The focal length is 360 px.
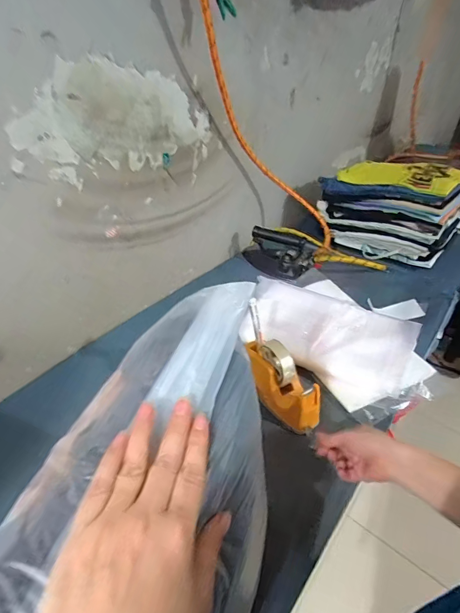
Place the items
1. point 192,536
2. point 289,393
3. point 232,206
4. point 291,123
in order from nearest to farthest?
point 192,536, point 289,393, point 232,206, point 291,123

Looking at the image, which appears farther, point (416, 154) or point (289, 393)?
point (416, 154)

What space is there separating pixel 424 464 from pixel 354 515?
99.3 centimetres

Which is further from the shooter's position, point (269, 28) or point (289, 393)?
point (269, 28)

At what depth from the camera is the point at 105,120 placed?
64.7 cm

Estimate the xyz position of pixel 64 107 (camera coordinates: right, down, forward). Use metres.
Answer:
(-0.266, -0.321, 0.583)

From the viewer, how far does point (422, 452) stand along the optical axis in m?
0.473

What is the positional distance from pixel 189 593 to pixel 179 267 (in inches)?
32.29

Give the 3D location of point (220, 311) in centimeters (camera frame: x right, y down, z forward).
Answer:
(-0.9, 0.5, 35.3)

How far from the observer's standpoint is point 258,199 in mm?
1096

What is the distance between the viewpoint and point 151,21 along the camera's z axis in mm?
641

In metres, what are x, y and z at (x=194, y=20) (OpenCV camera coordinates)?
(-0.068, -0.551, 0.696)

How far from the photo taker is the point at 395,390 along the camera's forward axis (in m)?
0.688

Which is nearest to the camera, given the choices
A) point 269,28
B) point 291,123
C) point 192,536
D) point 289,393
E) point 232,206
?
point 192,536

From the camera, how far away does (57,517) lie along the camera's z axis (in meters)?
0.232

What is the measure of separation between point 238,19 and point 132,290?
2.108 feet

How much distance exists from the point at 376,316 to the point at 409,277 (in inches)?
10.85

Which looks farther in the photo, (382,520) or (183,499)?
(382,520)

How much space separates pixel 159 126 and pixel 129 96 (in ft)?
0.299

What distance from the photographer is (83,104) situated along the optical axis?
0.605m

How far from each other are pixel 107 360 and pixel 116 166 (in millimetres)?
403

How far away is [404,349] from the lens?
2.501ft

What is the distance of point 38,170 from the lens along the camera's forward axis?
588mm
